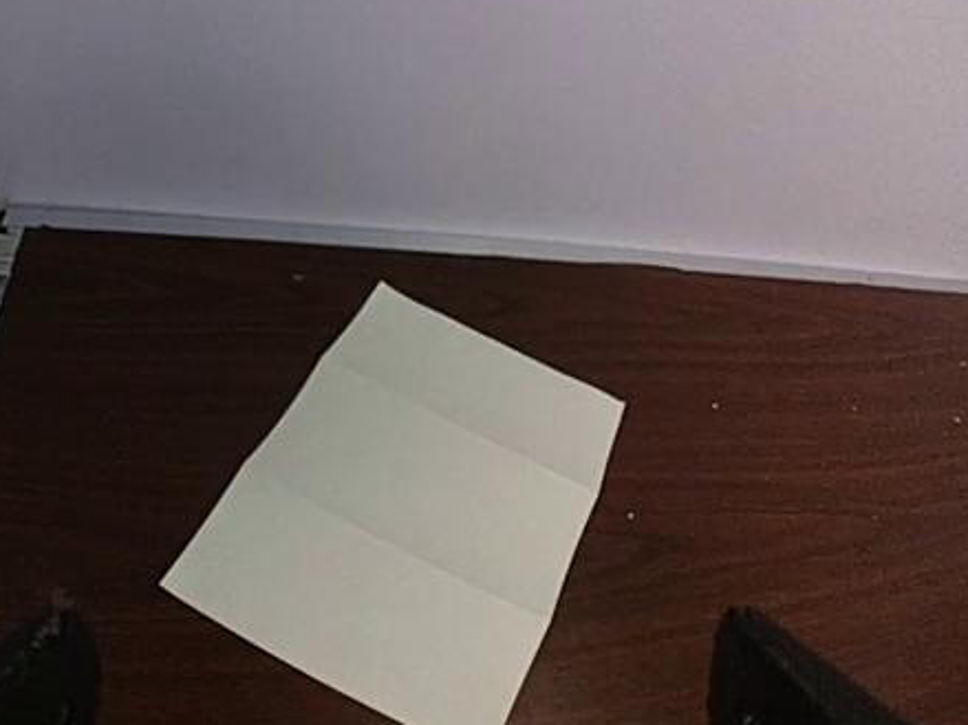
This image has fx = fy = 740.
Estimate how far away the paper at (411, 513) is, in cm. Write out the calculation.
True size ≈ 18.6 cm
Opposite edges: (265, 442), (560, 586)
Size in pixels = √((560 − 265)² + (586 − 442)²) = 328 px
Depth = focal length × true size / size in pixels = 740 × 18.6 / 328 = 42.0 cm
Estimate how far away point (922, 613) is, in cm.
39.3
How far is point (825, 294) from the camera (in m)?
0.606
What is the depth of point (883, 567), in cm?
41.6
